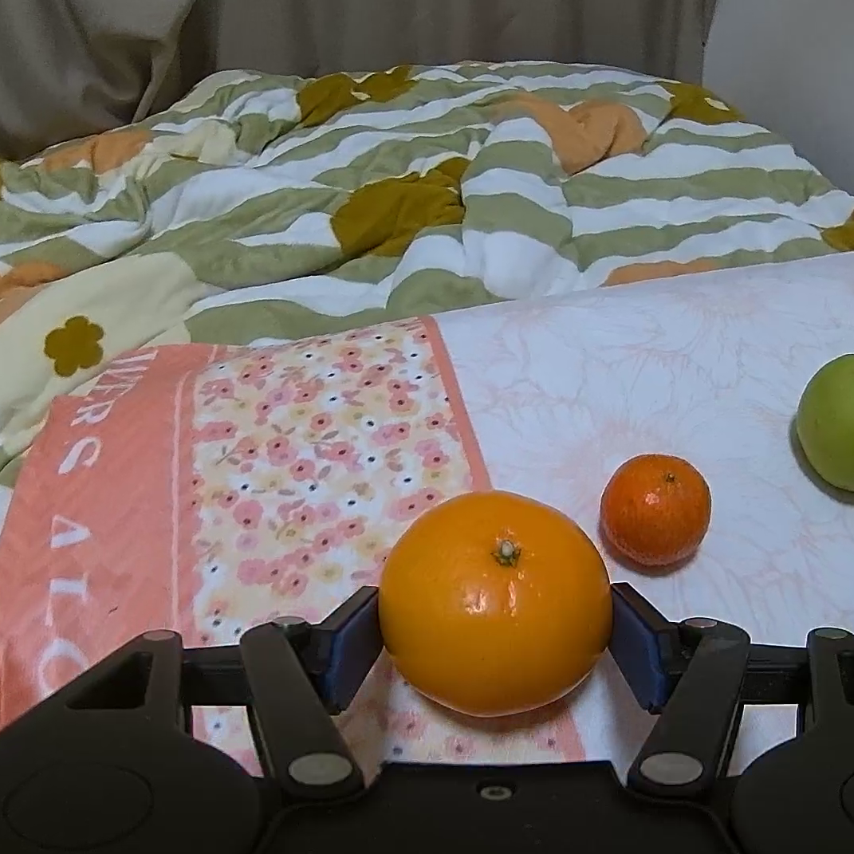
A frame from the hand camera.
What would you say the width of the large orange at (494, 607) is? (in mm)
54 mm
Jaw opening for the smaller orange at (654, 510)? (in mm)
35 mm
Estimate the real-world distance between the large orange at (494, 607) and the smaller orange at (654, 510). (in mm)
72 mm
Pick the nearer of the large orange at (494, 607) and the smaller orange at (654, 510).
The large orange
